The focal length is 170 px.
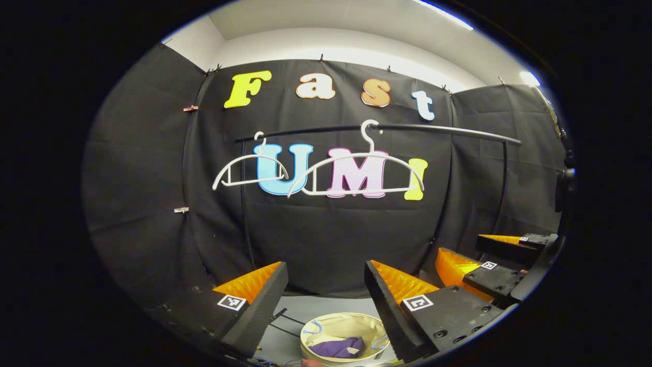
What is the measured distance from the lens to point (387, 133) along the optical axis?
2.975ft

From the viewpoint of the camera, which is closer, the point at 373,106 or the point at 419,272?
the point at 373,106

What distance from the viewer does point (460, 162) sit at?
2.868 feet

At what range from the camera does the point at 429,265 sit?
98.3cm

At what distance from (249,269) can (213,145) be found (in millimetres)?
969

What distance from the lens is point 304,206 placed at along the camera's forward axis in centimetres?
91.6

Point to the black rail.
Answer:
(435, 129)

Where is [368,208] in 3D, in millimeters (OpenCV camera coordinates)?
(247, 163, 936)

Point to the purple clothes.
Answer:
(339, 347)

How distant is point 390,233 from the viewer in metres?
0.963

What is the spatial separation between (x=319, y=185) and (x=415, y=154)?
2.117ft

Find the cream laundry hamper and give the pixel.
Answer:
[342, 324]

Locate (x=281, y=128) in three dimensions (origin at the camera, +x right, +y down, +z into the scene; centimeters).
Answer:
(-25.0, -35.0, 85.5)

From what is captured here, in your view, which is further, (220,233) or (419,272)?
(419,272)

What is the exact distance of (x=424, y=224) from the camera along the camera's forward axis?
0.979 metres

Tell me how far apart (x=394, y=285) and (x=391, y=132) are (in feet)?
3.254

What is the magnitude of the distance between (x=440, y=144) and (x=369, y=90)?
635 millimetres

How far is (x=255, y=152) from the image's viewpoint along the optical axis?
853 mm

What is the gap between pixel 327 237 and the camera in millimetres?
939
